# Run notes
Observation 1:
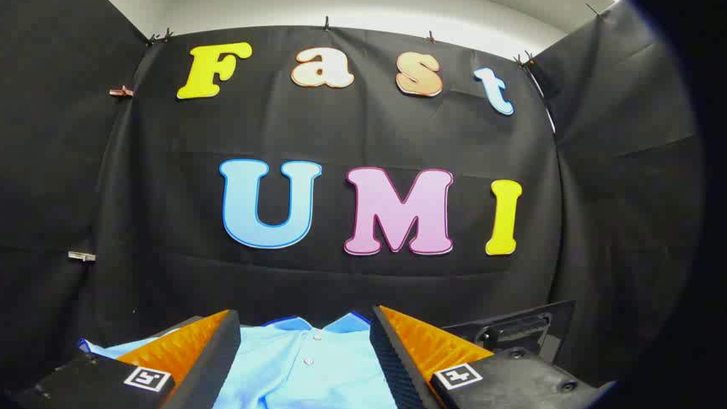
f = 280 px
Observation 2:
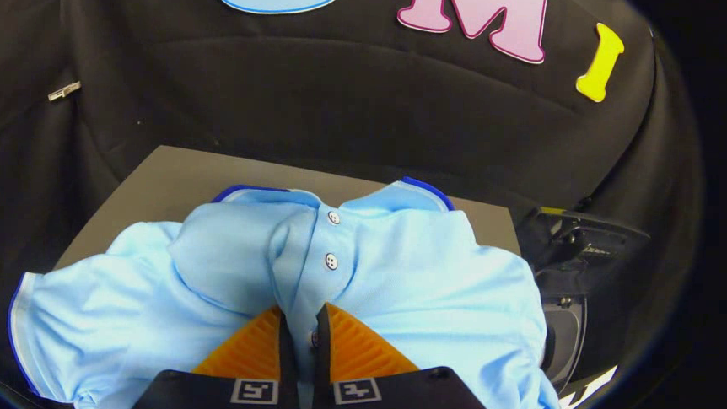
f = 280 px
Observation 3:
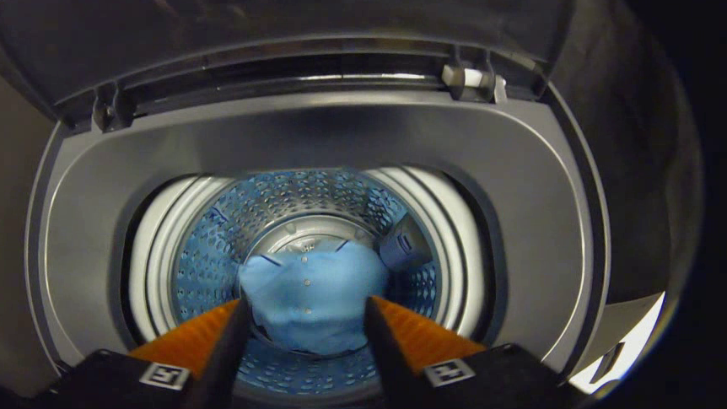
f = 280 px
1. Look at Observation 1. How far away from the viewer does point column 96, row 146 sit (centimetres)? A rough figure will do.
66 centimetres.
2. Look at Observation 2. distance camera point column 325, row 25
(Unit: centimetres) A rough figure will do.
26 centimetres.
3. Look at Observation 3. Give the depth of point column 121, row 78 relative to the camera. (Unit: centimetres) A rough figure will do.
7 centimetres.
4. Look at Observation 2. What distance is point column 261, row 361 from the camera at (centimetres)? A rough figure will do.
8 centimetres.
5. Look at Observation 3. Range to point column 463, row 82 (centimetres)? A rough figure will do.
9 centimetres.
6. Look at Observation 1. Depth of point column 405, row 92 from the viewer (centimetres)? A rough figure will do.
88 centimetres.
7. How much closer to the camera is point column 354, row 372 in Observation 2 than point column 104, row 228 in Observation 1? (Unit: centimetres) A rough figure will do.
60 centimetres.
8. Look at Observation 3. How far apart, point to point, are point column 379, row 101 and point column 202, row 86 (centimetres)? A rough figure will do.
7 centimetres.
